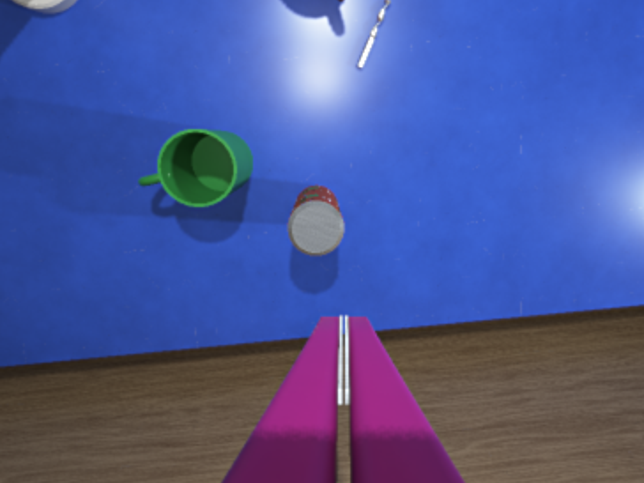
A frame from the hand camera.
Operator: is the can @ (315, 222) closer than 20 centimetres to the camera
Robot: no
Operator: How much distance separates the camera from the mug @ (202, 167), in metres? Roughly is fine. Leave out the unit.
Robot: 0.50
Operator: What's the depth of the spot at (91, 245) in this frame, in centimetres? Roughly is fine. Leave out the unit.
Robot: 53
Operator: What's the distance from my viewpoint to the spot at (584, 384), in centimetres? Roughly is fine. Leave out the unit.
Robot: 50
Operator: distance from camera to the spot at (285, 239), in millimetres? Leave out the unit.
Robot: 527
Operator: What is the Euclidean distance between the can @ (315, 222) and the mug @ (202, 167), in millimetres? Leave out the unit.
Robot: 193
